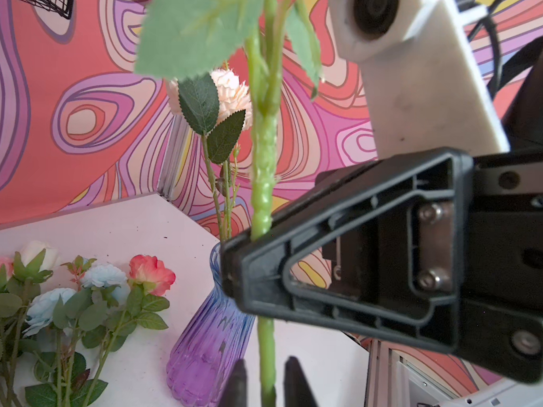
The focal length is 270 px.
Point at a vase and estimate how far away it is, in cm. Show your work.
Pixel: (211, 344)
Endpoints: (190, 320), (247, 342)
Apparent size = √((247 − 190)² + (342 − 320)²) = 61 px
Actual size ≈ 8.0 cm
Depth = focal length × actual size / apparent size = 270 × 8.0 / 61 = 35.4 cm
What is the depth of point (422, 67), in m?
0.10
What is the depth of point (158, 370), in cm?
40.0
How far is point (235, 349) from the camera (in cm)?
34.3
